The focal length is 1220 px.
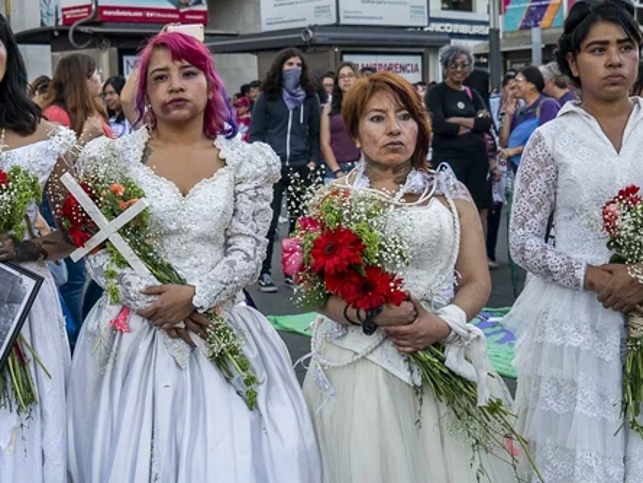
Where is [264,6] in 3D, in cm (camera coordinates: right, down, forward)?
(-155, -619, 3298)

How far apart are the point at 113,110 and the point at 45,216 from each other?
9.11 meters

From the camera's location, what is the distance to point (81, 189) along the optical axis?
3944 millimetres

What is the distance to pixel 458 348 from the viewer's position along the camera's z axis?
391 centimetres

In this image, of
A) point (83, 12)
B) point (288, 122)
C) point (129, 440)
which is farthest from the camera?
point (83, 12)

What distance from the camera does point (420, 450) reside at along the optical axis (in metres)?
3.82

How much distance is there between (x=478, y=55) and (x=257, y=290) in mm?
32464

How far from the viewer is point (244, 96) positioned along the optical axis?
2062 cm

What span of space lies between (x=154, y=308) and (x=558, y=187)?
146cm

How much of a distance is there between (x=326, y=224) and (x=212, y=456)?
31.9 inches

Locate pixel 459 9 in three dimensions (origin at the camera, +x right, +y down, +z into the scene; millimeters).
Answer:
(4868, -8213, 45059)

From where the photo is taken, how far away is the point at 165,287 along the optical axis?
382cm

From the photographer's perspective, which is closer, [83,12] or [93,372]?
[93,372]

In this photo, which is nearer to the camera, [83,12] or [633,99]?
[633,99]

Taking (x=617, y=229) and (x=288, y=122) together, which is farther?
(x=288, y=122)

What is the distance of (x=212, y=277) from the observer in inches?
154

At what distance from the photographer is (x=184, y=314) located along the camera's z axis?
386 centimetres

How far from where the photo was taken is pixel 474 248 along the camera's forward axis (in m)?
4.08

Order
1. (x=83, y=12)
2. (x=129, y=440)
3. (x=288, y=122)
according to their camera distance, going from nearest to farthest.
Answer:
(x=129, y=440) → (x=288, y=122) → (x=83, y=12)

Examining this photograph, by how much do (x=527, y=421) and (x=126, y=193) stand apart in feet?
5.18

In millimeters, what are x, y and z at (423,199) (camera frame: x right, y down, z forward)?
(326, -133, 4023)

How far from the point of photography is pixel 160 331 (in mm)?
3957

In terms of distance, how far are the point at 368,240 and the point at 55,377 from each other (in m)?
1.16
